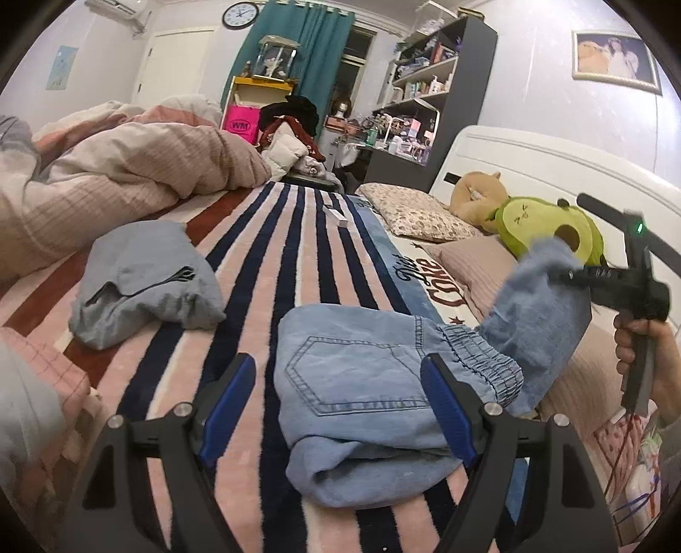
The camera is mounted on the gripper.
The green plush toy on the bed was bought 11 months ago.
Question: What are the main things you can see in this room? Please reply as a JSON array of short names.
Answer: ["bed", "striped bed cover", "denim garment", "folded grey garment", "crumpled comforter", "pillows", "plush toys", "headboard", "wall clock", "curtain", "shelves", "framed picture", "door", "grippers"]

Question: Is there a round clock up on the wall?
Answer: Yes, a round clock hangs high on the wall at the back of the room.

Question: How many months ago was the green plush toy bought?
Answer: The green plush toy was bought 11 months ago.

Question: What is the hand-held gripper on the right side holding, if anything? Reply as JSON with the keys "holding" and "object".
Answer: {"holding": true, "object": "part of a light blue denim garment"}

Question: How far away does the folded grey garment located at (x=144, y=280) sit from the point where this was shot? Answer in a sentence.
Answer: Measured from the camera, the folded grey garment located at (x=144, y=280) is 10.7 in away.

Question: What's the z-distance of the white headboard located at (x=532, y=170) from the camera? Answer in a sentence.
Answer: The estimated depth of the white headboard located at (x=532, y=170) from the camera is 29.0 in.

